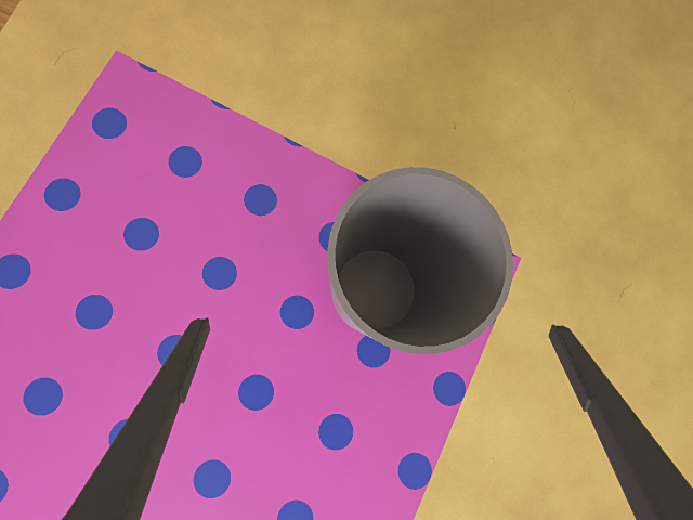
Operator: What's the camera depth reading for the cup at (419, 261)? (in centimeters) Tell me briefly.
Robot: 28.8 cm or so.
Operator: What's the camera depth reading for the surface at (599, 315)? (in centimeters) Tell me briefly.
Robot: 32.2 cm or so.
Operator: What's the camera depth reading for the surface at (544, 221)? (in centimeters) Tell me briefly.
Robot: 32.9 cm or so.
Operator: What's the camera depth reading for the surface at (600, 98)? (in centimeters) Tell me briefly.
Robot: 35.2 cm or so.
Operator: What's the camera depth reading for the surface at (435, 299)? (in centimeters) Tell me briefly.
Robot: 26.9 cm or so.
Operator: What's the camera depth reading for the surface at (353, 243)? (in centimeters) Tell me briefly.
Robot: 27.1 cm or so.
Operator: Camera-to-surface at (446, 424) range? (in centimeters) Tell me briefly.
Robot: About 29.7 cm from the camera.
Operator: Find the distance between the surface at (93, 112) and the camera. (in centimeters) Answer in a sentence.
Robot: The depth is 30.5 cm.
